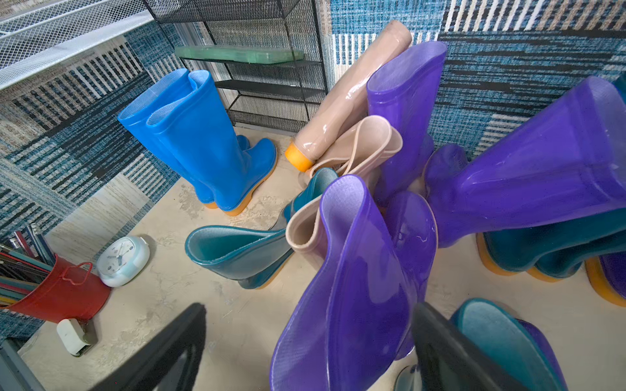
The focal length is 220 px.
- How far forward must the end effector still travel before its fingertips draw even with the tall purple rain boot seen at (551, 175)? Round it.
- 0.15 m.
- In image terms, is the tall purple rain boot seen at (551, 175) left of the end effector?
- No.
